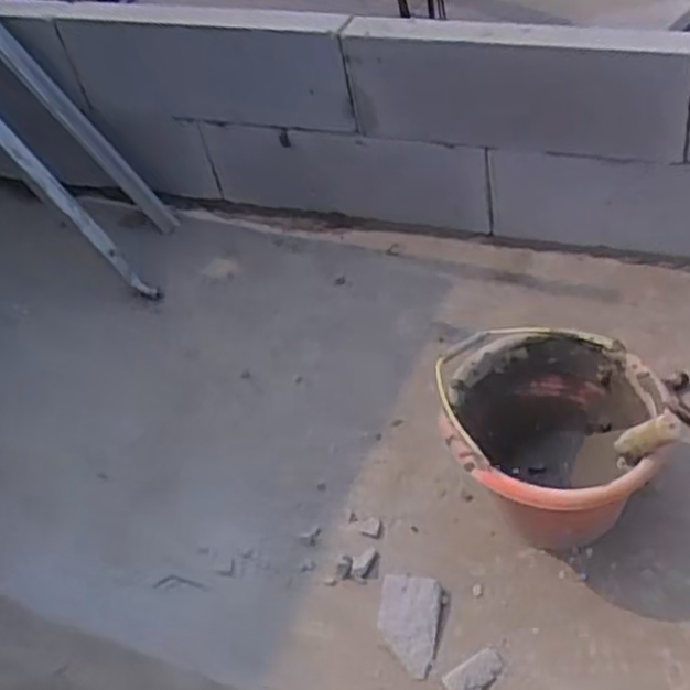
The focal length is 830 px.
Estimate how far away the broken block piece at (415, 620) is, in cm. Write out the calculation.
Opposite edges: (430, 577), (412, 678)
True span ≈ 13.2 cm
Span in the image = √((430 − 412)² + (678 − 577)²) = 103 px
Distance from the camera = focal length × true span ÷ span in the image = 830 × 13.2 ÷ 103 = 106.4 cm
